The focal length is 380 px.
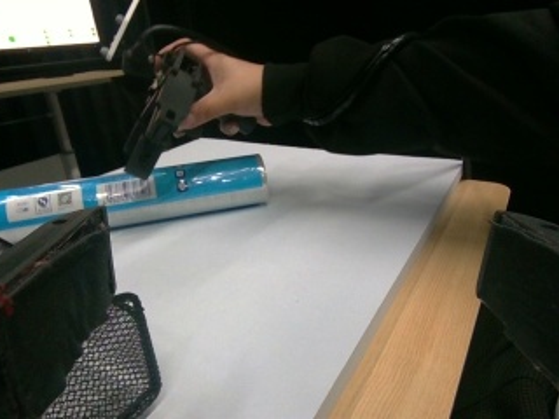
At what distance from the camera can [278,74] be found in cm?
37.7

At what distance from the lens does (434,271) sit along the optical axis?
0.343 meters

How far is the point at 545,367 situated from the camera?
7.6 centimetres

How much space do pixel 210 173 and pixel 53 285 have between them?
0.362 metres

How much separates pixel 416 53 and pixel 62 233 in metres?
0.338

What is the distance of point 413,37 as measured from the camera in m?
0.348

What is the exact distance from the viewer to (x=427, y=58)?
0.331 metres

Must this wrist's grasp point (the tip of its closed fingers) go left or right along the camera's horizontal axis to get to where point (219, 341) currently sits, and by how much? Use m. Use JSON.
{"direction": "left", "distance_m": 0.044}

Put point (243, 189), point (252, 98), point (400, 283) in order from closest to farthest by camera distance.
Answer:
point (400, 283)
point (252, 98)
point (243, 189)

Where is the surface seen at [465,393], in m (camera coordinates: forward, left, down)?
(0.225, -0.108, 0.107)

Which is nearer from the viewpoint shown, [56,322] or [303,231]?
[56,322]

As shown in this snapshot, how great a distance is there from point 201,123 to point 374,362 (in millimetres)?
268

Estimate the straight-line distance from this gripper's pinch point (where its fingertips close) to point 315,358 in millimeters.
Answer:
148

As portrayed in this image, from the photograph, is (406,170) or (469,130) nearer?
(469,130)

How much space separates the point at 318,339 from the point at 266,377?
0.148ft

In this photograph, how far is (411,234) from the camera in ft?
1.219

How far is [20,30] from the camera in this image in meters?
1.403

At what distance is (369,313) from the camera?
27.0cm

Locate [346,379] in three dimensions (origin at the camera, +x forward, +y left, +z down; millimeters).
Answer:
(235, -41, 105)

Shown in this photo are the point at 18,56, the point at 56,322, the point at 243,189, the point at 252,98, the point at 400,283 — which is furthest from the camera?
the point at 18,56

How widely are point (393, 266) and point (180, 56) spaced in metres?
0.271

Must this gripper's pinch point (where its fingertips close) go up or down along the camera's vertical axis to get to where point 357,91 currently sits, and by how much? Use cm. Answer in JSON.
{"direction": "up", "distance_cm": 11.7}

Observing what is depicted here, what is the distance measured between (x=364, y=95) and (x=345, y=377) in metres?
0.246

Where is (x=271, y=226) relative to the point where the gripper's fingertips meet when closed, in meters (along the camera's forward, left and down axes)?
(0.291, 0.013, 0.010)

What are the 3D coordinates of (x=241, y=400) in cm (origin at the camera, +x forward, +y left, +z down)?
(20.9, 2.1, 10.6)

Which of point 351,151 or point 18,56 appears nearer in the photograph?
point 351,151

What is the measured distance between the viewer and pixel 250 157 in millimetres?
440
